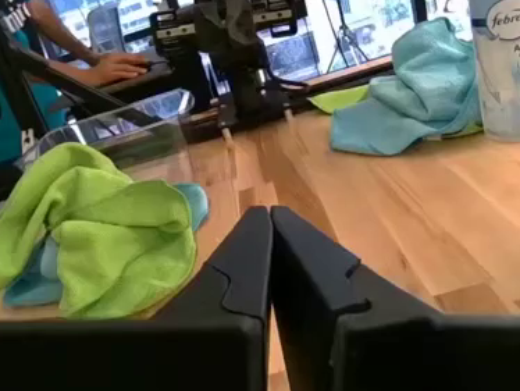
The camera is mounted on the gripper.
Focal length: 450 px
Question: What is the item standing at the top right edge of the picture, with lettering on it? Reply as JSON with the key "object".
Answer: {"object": "Febreze container"}

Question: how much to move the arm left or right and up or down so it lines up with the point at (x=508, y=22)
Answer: 249 mm to the right; 18 mm up.

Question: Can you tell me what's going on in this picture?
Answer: A dark gripper points toward a wooden tabletop with crumpled green and blue cloths, a clear plastic bin and a Febreze container, while robotic equipment and a person's arm are visible behind.

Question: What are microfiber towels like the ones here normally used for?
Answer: Wiping and cleaning surfaces

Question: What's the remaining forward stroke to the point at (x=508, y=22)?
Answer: 340 mm.

